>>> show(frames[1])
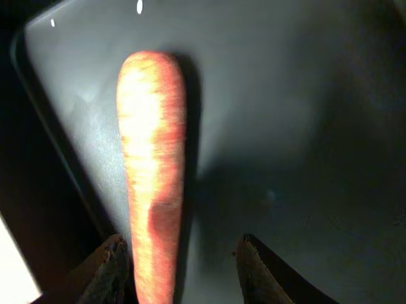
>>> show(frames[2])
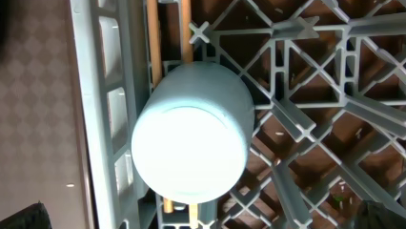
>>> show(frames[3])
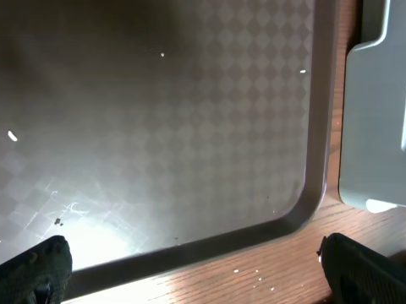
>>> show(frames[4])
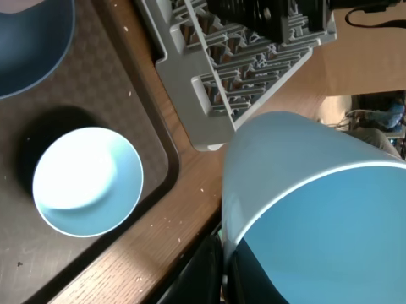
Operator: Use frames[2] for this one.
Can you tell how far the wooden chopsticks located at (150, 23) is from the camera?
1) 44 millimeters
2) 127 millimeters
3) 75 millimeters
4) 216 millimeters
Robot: 4
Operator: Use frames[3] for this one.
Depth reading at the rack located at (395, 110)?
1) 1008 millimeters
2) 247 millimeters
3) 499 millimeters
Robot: 2
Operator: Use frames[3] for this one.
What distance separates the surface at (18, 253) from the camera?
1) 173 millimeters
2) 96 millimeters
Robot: 1
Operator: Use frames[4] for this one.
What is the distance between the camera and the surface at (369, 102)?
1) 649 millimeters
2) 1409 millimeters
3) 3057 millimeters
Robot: 3
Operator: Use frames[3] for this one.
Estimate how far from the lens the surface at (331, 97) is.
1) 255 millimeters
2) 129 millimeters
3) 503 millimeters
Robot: 1
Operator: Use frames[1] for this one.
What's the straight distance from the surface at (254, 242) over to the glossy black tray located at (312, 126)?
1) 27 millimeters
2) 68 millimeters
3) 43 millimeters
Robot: 2
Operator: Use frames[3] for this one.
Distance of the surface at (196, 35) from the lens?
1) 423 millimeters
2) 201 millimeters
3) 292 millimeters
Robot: 2
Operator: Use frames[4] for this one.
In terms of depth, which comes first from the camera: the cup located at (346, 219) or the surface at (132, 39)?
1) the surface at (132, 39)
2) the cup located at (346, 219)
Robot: 2
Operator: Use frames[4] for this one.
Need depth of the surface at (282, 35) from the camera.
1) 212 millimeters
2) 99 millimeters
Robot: 1
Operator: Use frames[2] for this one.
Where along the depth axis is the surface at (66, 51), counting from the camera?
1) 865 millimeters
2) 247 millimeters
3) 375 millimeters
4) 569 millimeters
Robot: 2
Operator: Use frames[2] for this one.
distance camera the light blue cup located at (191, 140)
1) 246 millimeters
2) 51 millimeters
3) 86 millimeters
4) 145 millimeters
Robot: 4
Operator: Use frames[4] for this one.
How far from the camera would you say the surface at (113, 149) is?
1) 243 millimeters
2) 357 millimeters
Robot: 2
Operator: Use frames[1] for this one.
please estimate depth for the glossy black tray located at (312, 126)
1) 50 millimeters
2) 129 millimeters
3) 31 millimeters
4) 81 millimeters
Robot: 2
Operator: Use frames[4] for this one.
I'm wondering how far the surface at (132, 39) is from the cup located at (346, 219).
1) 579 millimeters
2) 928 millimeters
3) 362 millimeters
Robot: 3
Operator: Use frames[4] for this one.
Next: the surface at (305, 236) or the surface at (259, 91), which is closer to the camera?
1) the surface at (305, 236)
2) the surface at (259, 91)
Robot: 1
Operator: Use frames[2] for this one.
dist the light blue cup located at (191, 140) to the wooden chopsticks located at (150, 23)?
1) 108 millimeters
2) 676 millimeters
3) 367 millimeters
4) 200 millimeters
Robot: 1
